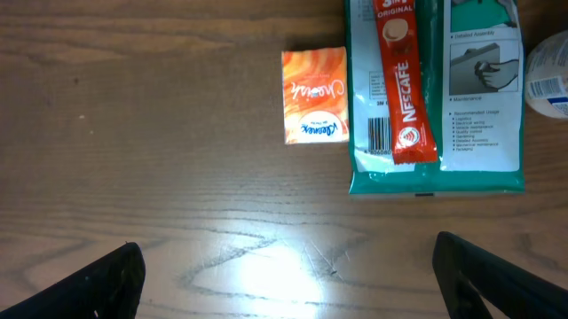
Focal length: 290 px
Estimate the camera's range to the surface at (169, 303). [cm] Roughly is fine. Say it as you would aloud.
twenty-nine centimetres
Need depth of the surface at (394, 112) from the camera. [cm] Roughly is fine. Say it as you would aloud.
twenty-three centimetres
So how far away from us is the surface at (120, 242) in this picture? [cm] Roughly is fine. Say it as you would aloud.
twenty-nine centimetres
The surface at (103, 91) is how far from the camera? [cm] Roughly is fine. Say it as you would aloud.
twenty-eight centimetres
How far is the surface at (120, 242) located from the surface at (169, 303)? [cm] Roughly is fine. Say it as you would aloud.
eight centimetres
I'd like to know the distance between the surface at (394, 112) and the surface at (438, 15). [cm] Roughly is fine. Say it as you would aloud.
eight centimetres
